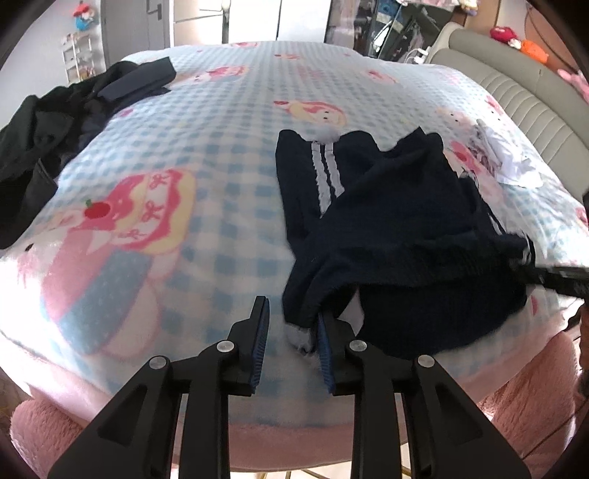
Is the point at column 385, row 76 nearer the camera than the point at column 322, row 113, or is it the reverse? The point at column 322, row 113 is closest.
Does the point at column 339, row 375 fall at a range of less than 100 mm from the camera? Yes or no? yes
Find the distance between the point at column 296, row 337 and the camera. The depth is 127 mm.
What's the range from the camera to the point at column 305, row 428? Roughly 100 mm from the viewpoint.
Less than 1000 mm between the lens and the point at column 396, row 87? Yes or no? yes
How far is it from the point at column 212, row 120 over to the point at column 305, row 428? approx 364 mm
